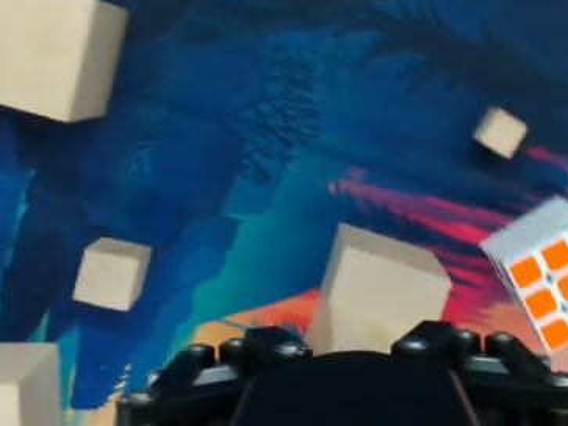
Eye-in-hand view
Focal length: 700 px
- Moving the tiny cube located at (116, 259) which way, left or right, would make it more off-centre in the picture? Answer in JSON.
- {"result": "left"}
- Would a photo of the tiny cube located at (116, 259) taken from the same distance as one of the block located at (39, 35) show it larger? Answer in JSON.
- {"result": "no"}
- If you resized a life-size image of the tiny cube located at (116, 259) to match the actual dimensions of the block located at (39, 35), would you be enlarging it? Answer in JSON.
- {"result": "yes"}
